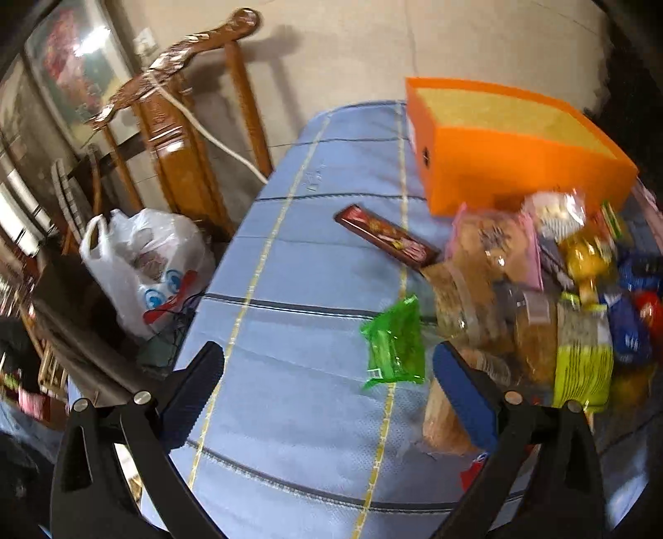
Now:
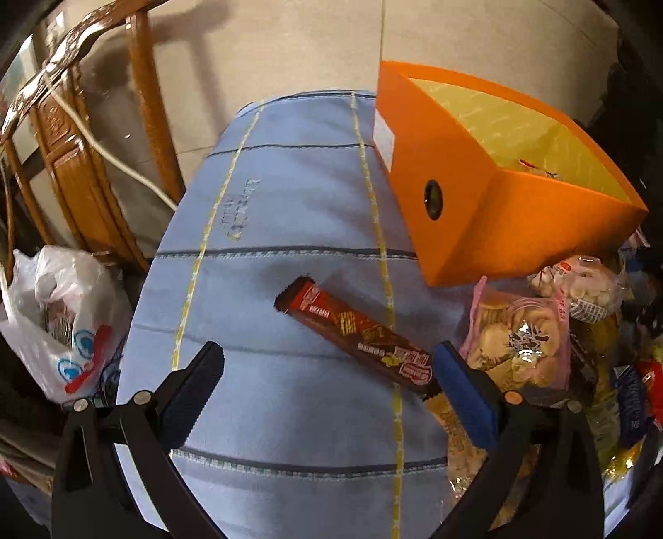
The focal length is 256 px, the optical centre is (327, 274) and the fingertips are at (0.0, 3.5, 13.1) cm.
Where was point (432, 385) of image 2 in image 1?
[425, 263]
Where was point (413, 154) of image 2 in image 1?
[419, 135]
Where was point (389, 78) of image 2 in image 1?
[410, 90]
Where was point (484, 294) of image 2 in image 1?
[464, 212]
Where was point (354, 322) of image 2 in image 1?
[379, 225]
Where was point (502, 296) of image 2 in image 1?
[478, 212]
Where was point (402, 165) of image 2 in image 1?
[418, 145]
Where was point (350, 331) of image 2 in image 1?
[376, 229]
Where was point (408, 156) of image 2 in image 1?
[418, 137]
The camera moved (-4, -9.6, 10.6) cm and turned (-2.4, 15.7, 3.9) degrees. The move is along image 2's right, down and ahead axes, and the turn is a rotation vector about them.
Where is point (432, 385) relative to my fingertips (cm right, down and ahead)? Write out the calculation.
Same point in image 1: (425, 263)
Lens distortion: too large to triangulate
Estimated depth ≈ 14.0 cm
Right of the camera ≈ 6.6 cm
Down from the camera ≈ 7.0 cm
Offset = (right, down, depth) − fingertips = (6.6, 7.0, 14.0) − (0.0, 3.5, 13.1) = (6.6, 3.5, 0.9) cm
Between the fingers? no
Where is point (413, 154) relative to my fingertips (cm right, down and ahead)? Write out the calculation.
Same point in image 1: (419, 135)
Lens distortion: too large to triangulate
Estimated depth ≈ 17.9 cm
Right of the camera ≈ 6.9 cm
Down from the camera ≈ -9.5 cm
Offset = (right, down, depth) − fingertips = (6.9, -9.5, 17.9) − (0.0, 3.5, 13.1) = (6.9, -13.0, 4.8) cm
Between the fingers? no
